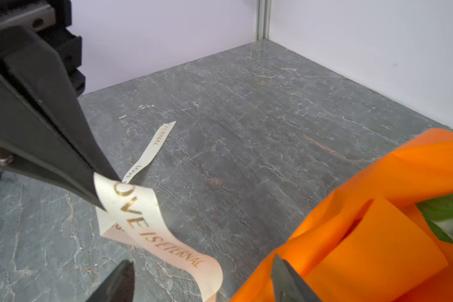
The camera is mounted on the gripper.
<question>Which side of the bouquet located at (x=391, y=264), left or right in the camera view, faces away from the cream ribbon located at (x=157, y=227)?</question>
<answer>right</answer>
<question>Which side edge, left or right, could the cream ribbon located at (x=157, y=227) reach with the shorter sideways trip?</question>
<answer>left</answer>
